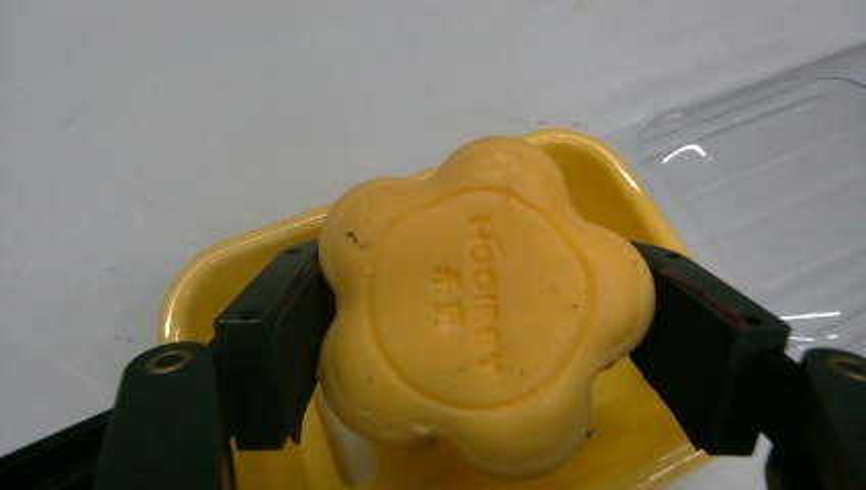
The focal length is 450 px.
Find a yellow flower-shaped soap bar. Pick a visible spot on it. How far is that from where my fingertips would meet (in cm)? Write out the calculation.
Where the fingertips would meet: pixel (471, 274), depth ≈ 11.4 cm
Yellow flower-shaped soap bar: pixel (495, 290), depth ≈ 6.5 cm
Ahead = object depth - fingertip depth = 6.5 - 11.4 = -4.9 cm
Right of the fingertips ≈ 0.0 cm
Down from the fingertips ≈ -0.1 cm
Total distance = √(ahead² + right² + down²) = √((-4.9)² + 0.0² + (-0.1)²) = 4.9 cm
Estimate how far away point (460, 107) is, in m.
0.178
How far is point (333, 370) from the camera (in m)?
0.066
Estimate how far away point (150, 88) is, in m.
0.177
